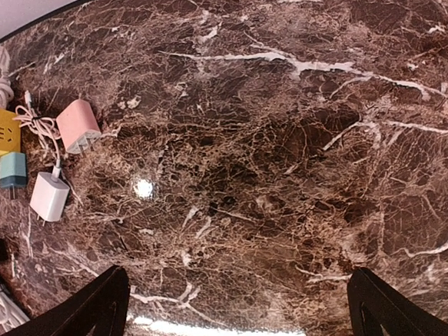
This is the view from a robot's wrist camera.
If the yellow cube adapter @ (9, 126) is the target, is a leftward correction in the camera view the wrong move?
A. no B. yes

A. no

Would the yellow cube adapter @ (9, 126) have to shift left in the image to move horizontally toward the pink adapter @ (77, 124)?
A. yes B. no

B. no

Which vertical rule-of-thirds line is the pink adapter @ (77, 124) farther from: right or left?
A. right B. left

A. right

